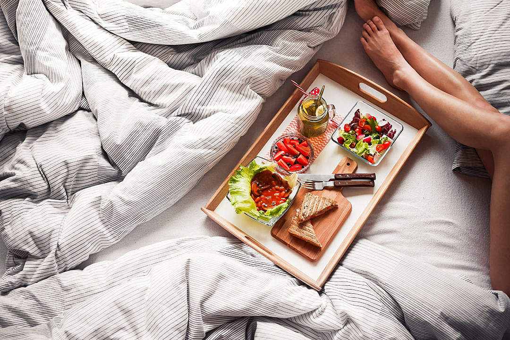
depth at pixel column 252, row 58 (m): 1.35
the glass bowl with tomato salad @ column 269, row 191 camera depth (m): 1.30
the knife range from camera (m): 1.31
the fork @ column 336, row 184 to the glass bowl with tomato salad @ column 269, row 191 dist (m): 0.18
